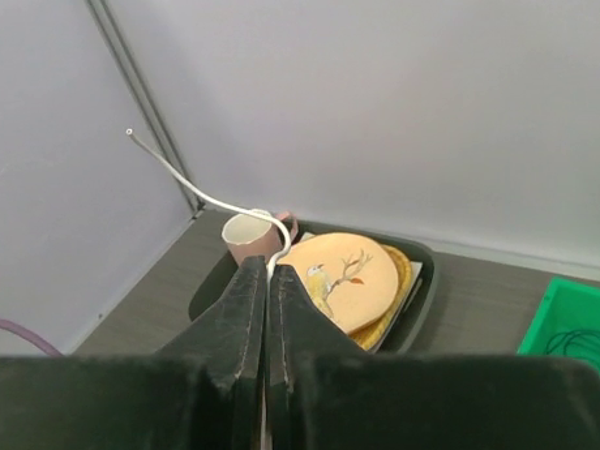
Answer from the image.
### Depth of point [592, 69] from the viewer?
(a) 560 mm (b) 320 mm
(a)

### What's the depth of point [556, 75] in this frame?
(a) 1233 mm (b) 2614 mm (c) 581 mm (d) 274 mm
(c)

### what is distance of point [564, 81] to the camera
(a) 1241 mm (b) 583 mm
(b)

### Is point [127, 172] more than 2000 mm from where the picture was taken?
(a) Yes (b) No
(b)

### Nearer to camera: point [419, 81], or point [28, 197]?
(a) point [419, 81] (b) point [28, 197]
(a)

